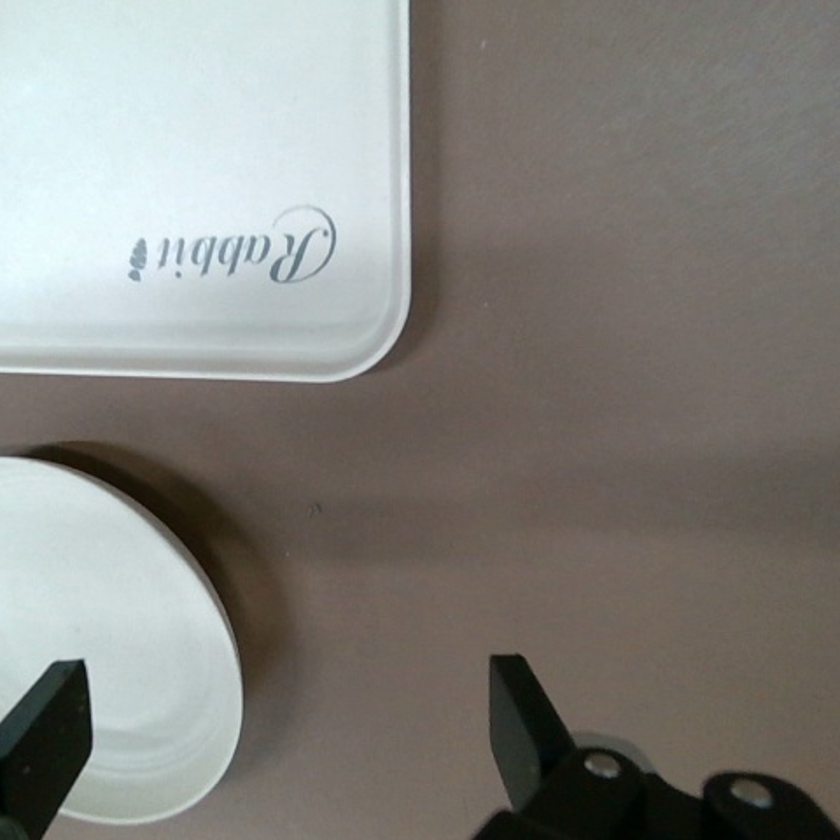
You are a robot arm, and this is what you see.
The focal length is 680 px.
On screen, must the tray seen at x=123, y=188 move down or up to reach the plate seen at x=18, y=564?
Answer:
Down.
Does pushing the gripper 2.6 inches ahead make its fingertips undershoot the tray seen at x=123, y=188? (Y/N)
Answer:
Y.
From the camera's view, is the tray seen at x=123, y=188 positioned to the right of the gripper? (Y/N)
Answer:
N.
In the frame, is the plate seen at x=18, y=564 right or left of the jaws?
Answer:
Left.
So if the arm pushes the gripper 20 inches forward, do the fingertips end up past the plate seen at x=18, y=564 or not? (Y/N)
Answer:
Y.
